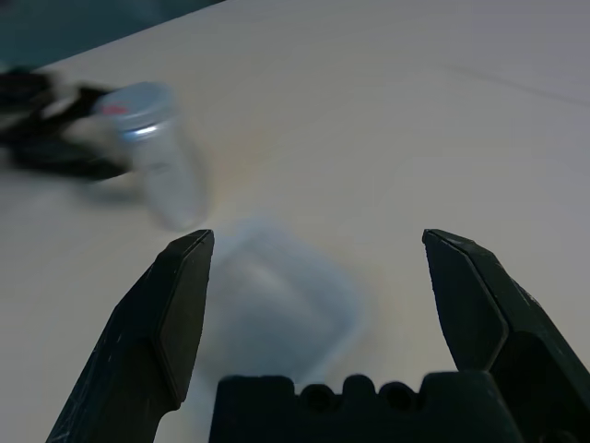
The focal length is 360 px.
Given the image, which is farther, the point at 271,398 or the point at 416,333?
the point at 416,333

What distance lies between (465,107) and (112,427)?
45.1 centimetres

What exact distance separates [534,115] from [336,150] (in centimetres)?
21.7

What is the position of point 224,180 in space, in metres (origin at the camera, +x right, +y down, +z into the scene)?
(-0.066, -0.041, 0.368)

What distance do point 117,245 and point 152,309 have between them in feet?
0.872

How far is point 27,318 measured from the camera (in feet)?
0.891

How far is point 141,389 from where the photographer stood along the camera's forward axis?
7.6 cm

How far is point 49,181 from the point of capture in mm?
402

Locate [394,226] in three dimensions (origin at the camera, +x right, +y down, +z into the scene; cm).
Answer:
(8.5, 0.4, 29.8)

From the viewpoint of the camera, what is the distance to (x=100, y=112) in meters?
0.254

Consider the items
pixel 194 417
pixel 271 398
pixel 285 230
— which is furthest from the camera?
pixel 285 230

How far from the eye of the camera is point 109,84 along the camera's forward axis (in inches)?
22.78

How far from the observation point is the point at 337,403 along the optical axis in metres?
0.062

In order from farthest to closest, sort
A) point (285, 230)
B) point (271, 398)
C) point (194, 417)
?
point (285, 230) > point (194, 417) > point (271, 398)

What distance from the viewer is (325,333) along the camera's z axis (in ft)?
0.778

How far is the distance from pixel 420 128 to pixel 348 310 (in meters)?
0.240

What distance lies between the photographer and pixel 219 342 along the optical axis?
24.0cm

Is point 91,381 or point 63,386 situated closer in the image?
point 91,381

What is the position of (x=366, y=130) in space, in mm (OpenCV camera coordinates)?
(85, -101, 403)

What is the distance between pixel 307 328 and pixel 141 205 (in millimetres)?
211

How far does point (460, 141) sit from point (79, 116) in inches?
13.99

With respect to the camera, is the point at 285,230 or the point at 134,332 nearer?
the point at 134,332

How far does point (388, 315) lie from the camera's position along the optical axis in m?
0.242
